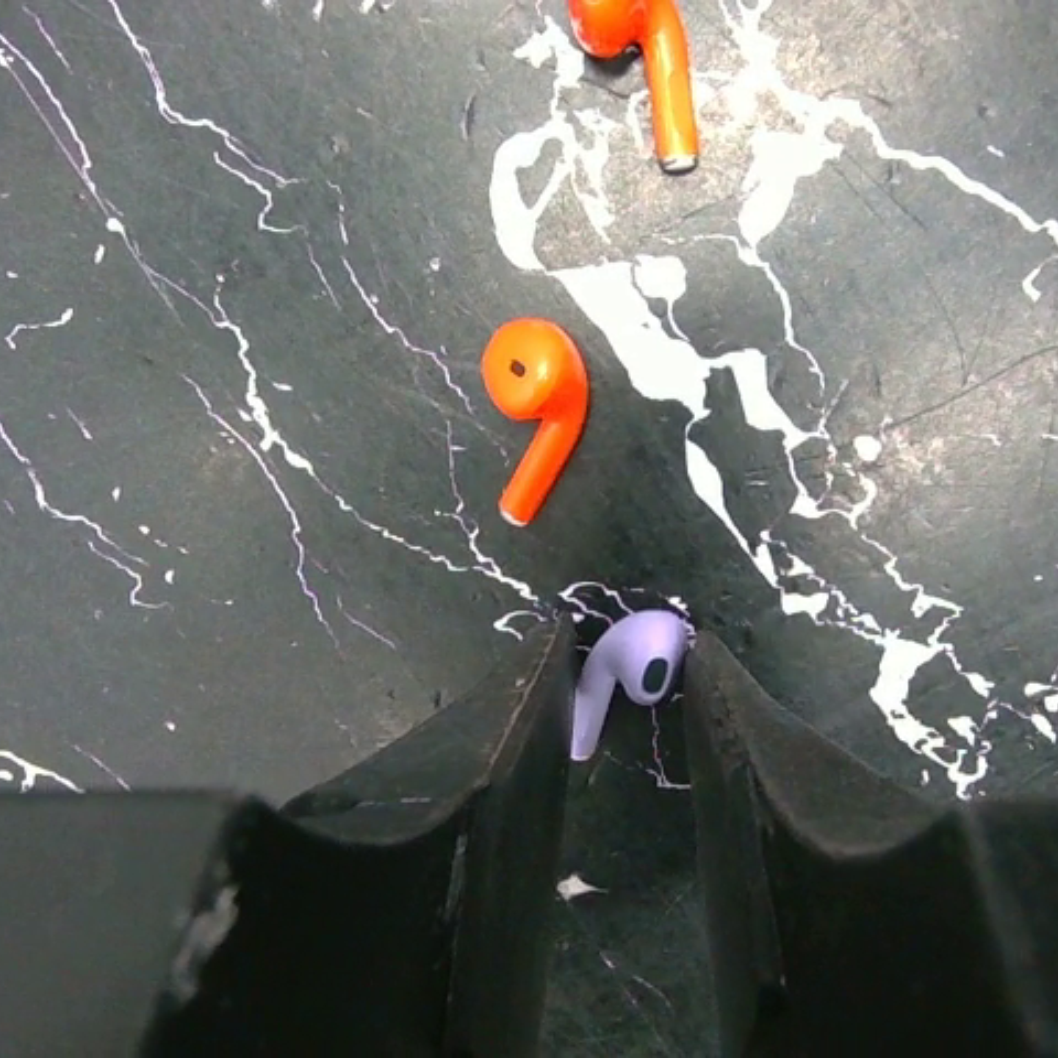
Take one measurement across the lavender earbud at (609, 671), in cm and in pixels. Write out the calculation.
Actual span ≈ 1.3 cm
Edges: (591, 653), (642, 705)
Apparent span = √((642 − 591)² + (705 − 653)²) = 73 px
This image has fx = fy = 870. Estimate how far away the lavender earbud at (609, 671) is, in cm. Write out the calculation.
Depth = focal length × actual span ÷ apparent span = 870 × 1.3 ÷ 73 = 15.5 cm
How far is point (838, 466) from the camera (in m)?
0.142
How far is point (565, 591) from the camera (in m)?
0.150
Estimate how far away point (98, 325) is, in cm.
14.2
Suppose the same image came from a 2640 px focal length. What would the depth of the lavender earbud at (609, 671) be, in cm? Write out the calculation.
Depth = focal length × actual span ÷ apparent span = 2640 × 1.3 ÷ 73 = 47.0 cm
